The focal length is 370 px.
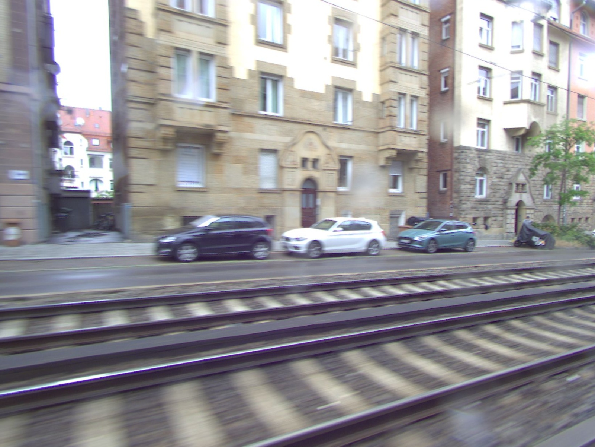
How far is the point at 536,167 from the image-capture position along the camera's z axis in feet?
93.9

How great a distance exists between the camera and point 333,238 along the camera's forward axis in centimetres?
1364

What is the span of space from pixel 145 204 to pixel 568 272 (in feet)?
50.1

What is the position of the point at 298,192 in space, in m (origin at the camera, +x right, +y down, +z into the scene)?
(0.06, -1.47, 18.29)

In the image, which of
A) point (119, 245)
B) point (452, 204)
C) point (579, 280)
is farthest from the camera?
point (452, 204)

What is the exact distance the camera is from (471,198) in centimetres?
2492

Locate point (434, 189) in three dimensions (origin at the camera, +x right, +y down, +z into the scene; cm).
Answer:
(956, -228, 2579)

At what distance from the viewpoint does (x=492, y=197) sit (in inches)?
1025

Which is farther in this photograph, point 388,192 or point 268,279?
point 388,192

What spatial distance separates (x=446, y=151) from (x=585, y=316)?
20.4 metres

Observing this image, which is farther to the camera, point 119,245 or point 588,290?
point 119,245

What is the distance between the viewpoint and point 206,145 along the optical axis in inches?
621

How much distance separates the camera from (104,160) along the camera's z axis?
5643cm

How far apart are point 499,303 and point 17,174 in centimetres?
1491

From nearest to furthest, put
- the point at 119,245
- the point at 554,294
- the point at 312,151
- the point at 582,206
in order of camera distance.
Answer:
the point at 554,294
the point at 119,245
the point at 312,151
the point at 582,206

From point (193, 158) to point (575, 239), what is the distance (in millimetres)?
23163

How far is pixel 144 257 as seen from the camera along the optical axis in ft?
33.3

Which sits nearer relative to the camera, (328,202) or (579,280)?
(579,280)

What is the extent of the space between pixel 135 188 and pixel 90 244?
343 centimetres

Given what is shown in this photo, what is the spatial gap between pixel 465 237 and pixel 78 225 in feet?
84.5

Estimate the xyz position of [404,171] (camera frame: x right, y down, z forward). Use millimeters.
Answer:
(6282, -2915, 21753)

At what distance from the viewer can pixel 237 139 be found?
54.3 ft

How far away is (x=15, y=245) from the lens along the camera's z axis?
35.3 feet
